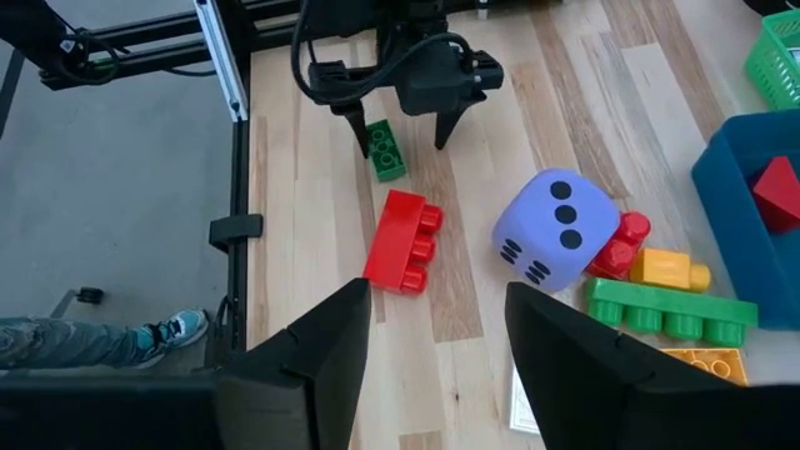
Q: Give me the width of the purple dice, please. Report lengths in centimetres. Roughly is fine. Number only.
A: 7
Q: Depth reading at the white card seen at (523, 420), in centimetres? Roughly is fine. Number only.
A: 33
